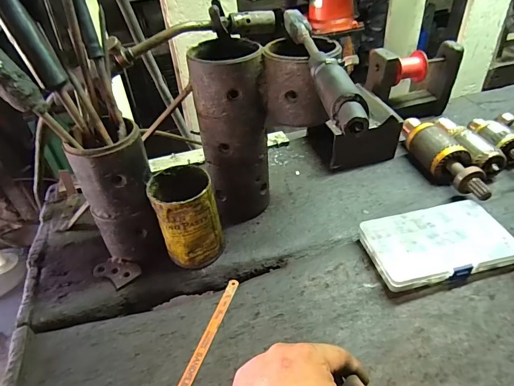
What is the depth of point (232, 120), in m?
0.443
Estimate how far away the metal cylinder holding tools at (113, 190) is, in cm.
44.0
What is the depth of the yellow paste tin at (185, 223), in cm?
45.7
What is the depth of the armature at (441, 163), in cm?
56.9
